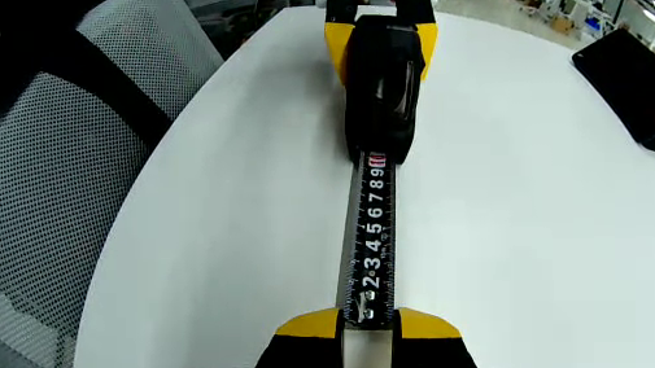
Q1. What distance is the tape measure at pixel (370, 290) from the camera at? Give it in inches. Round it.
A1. 5

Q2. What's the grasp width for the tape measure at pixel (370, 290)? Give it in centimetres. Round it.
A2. 2

